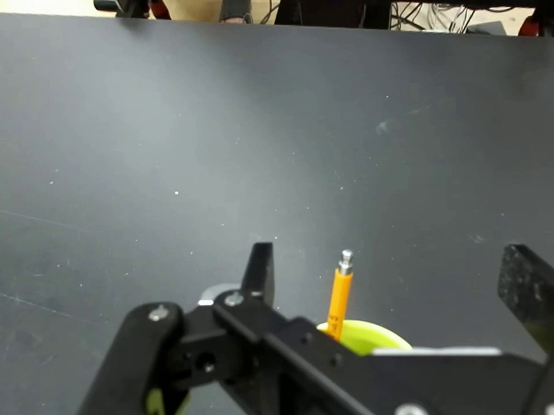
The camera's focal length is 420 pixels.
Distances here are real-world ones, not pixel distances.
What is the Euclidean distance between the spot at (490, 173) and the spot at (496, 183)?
Around 1.0 centimeters.
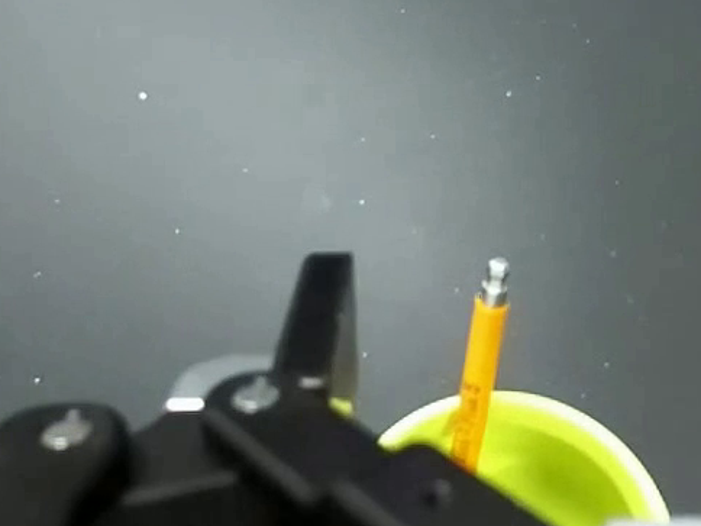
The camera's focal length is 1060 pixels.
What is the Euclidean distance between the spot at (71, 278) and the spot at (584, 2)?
Around 22.1 centimeters.
